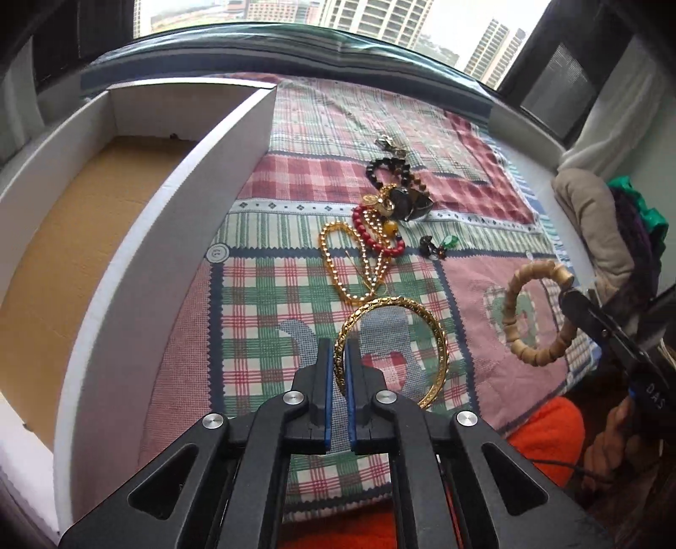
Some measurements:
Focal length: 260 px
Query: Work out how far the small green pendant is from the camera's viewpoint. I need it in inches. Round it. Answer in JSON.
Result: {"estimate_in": 13}
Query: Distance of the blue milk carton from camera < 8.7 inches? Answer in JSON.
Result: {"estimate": null}
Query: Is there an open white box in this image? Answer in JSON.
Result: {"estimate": true}
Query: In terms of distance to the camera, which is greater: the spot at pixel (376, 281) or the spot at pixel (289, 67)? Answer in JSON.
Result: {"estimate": "spot at pixel (289, 67)"}
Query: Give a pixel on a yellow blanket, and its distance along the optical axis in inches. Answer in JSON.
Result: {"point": null, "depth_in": null}
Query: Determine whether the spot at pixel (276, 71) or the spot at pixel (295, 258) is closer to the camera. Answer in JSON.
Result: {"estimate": "spot at pixel (295, 258)"}
